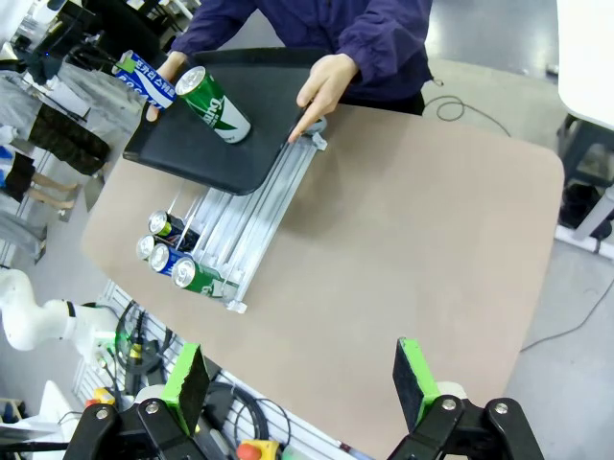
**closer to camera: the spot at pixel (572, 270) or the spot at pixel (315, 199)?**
The nearer one is the spot at pixel (315, 199).

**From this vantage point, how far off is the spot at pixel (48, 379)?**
Close to 2.210 meters.

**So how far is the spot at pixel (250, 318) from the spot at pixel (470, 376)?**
approx 0.398 meters

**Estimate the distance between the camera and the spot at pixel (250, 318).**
I'd estimate 0.636 meters.

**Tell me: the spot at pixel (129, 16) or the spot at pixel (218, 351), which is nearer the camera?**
That's the spot at pixel (218, 351).

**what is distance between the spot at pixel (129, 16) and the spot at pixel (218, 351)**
Estimated: 2.270 meters.

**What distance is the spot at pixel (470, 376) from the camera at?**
Roughly 0.460 meters from the viewpoint.

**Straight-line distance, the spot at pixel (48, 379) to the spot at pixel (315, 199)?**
Looks like 2.985 meters.

